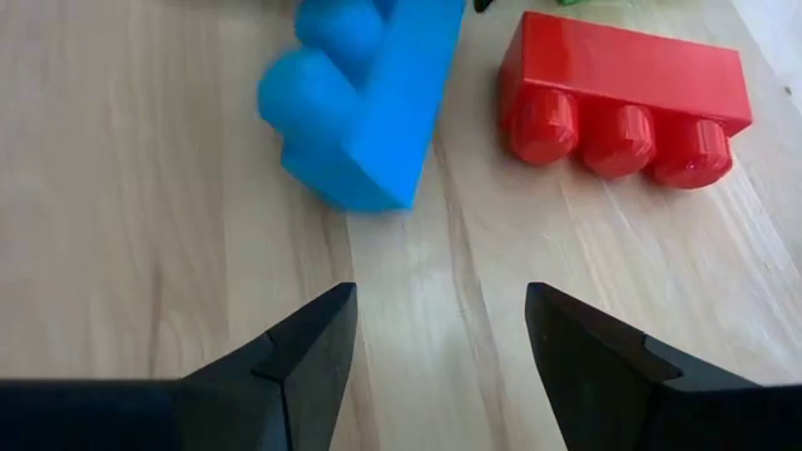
Tell me if the red block seen at (622, 94) would slide into a 0.03 m opening without touching the sides. Reply YES or NO. NO
Sanity check: how long is the red block seen at (622, 94) really? 0.102 m
Straight-line distance, the blue block seen at (352, 89) to the red block seen at (622, 94)? 0.106 m
Which has the lower depth value, the blue block seen at (352, 89) or the red block seen at (622, 94)? The blue block
